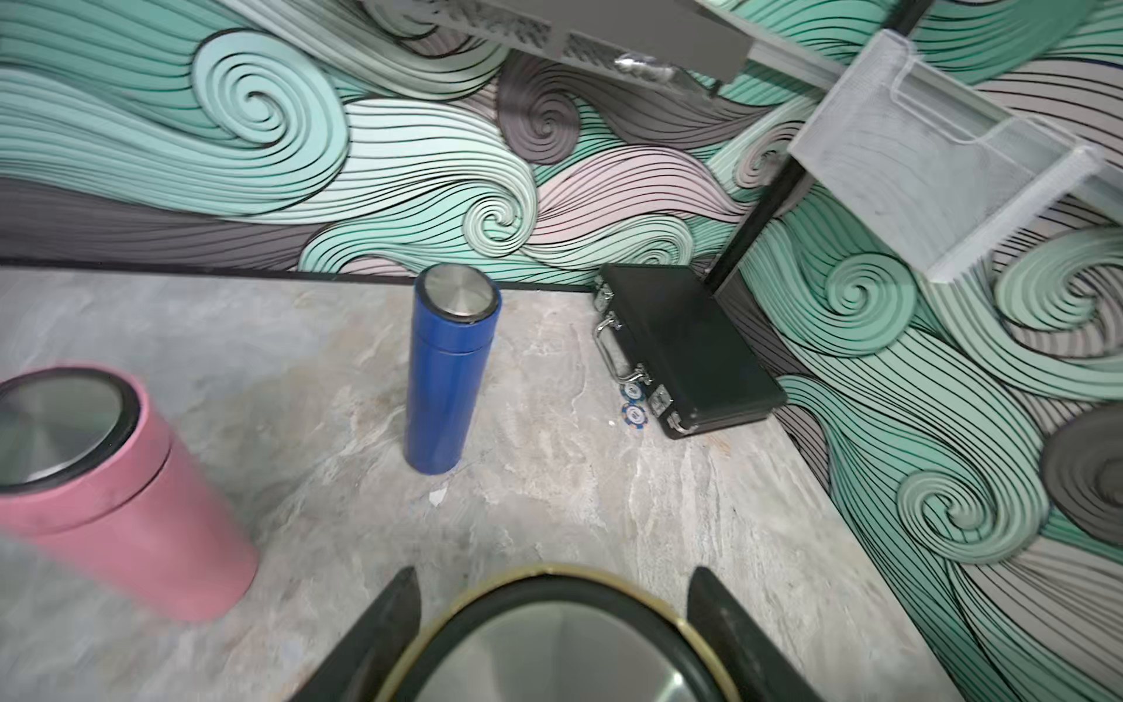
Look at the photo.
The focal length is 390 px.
Operator: For the quickest grab of the pink flask, should the gripper parked at the left or right edge of the picture be used?
Robot: left
Operator: If I flick the pink flask sideways toward whichever left-or-right border of the image is closest, does it go right or left?
Robot: left
Operator: If someone said the steel lid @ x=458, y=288 is farther from the camera than the pink flask, would they be right or wrong?
Robot: right
Operator: A list sorted from nearest to farthest from the camera puts the steel lid before the pink flask. Is that order correct or wrong?
Robot: wrong
